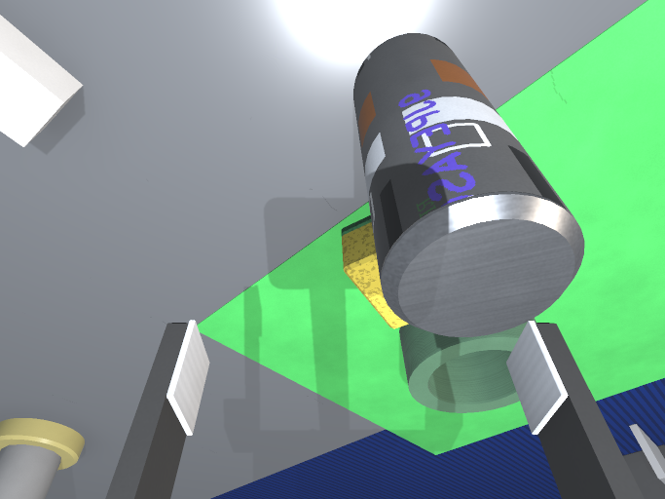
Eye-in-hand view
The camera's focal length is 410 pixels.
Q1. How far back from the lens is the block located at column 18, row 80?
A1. Approximately 181 mm

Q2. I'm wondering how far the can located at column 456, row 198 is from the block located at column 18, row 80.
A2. Approximately 196 mm

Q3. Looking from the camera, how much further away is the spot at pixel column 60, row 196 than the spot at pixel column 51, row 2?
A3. Approximately 67 mm

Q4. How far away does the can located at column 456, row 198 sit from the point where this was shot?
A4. Approximately 97 mm

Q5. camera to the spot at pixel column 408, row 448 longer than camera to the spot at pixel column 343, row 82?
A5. Yep

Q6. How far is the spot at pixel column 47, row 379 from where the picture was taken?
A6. Approximately 382 mm

